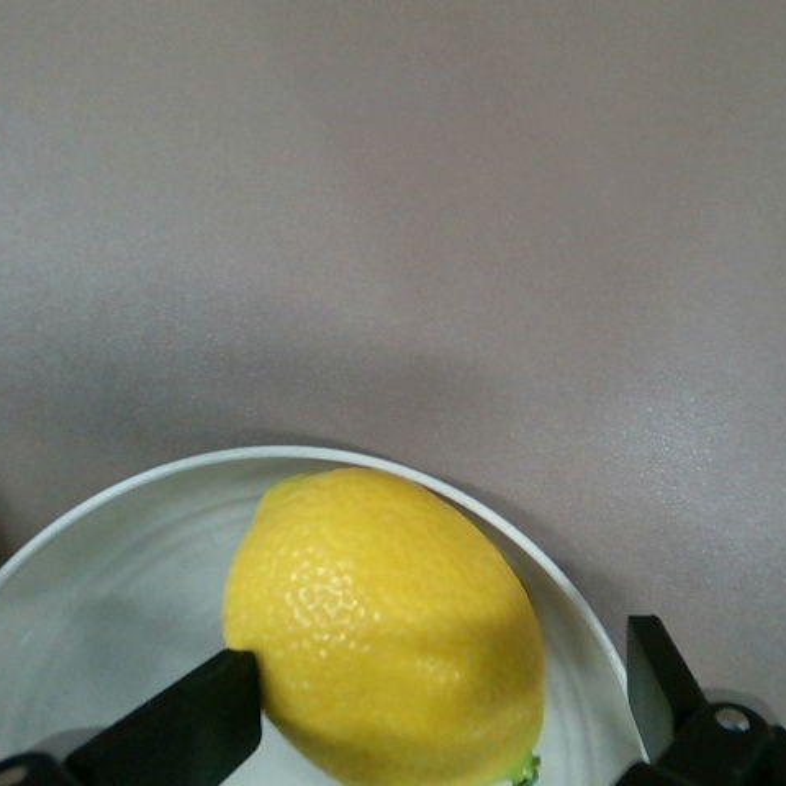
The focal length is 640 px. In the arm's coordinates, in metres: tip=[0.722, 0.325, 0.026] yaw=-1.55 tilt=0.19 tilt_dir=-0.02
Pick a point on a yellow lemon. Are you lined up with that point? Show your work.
Yellow lemon: at (385, 623)
Spot straight below the gripper: (442, 626)
Offset right in the picture ≈ -0.010 m
Offset up in the picture ≈ 0.009 m
Picture right, in the arm's axes = (cos(yaw), sin(yaw)) = (cos(-1.55), sin(-1.55)) = (0.021, -1.000)
Picture up, in the arm's axes = (-sin(yaw), cos(yaw)) = (1.000, 0.021)
Move = offset right × picture right + offset up × picture up = -0.010 × (0.021, -1.000) + 0.009 × (1.000, 0.021) = (0.009, 0.010) m
Goal = tip + move = (0.722, 0.325) + (0.009, 0.010) = (0.731, 0.335) m
Length of the move = √(0.009² + 0.010²) = 0.013 m
Lined up (within 0.02 m)? 0.013 < 0.02, so yes
